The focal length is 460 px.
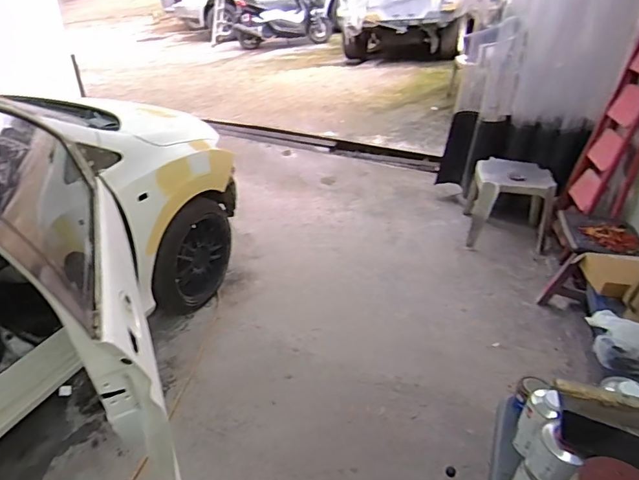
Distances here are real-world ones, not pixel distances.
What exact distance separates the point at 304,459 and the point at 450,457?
568mm

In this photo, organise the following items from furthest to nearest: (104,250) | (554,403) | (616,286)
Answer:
(616,286), (104,250), (554,403)

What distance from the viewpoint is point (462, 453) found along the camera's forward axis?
1791 millimetres

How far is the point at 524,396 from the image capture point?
1.139 metres

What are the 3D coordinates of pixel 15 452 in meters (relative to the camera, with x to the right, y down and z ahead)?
(-1.249, 0.869, 1.728)

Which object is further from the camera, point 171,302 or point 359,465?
point 171,302

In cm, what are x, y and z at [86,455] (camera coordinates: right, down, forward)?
(-96.0, 88.1, 175.5)

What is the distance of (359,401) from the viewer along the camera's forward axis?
202.2cm

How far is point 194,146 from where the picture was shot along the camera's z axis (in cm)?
229.4

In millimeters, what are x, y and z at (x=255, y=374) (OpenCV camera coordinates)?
(-313, 636, 2104)

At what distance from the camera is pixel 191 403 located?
6.613 ft

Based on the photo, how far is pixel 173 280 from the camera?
2276mm

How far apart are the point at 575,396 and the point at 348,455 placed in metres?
1.001

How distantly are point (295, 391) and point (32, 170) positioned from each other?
5.404 feet

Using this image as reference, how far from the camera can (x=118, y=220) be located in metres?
1.828

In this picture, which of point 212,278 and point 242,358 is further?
point 212,278

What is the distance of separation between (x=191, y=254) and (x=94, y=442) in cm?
99.6

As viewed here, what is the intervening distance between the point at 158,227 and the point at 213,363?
2.260ft

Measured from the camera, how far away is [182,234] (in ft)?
7.585

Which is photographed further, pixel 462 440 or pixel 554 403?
pixel 462 440

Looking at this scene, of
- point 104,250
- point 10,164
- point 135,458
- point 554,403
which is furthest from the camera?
point 10,164

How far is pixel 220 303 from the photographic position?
8.675 feet

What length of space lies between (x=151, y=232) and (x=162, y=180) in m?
0.244
